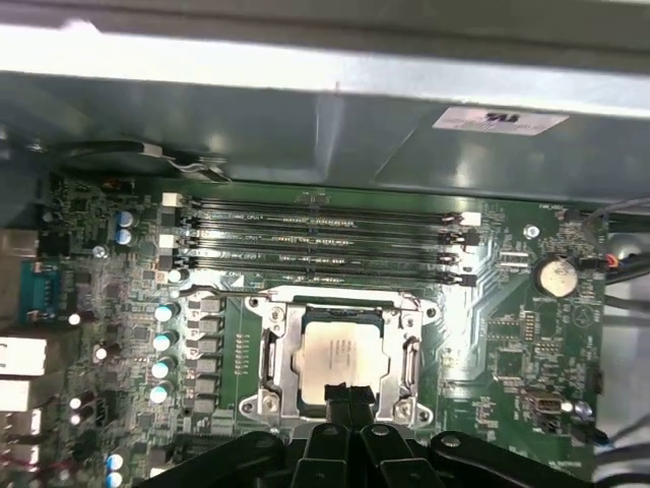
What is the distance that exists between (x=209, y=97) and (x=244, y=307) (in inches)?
4.94

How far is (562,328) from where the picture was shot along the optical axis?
220 mm

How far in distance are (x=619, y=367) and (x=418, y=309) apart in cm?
13.2

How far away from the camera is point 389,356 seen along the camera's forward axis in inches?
8.25

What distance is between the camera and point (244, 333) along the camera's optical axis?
0.704ft

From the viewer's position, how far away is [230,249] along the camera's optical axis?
21.4cm

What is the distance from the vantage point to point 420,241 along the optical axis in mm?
215

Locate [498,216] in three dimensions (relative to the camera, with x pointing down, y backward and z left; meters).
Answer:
(-0.018, -0.219, -0.095)

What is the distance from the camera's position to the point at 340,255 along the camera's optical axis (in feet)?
0.705

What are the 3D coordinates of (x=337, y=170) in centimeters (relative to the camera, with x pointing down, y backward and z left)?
(-3.6, -18.3, -0.6)

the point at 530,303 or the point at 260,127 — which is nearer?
the point at 260,127

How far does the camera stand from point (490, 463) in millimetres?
99

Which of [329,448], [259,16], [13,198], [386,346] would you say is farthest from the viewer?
[386,346]

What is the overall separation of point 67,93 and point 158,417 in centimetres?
16.8

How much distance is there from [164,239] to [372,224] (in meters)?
0.106

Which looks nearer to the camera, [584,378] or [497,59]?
[497,59]

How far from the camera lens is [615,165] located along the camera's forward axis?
0.141 m
